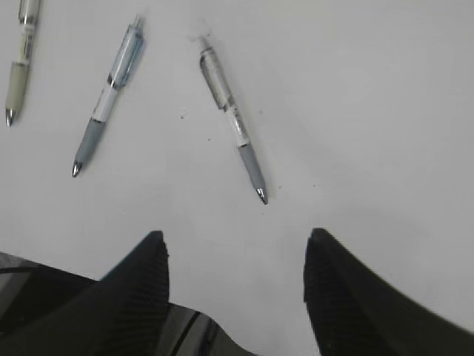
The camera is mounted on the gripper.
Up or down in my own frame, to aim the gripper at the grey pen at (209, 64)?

up

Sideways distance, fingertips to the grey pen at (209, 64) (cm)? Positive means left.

1.6

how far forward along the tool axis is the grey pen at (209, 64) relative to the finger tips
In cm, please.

20.4

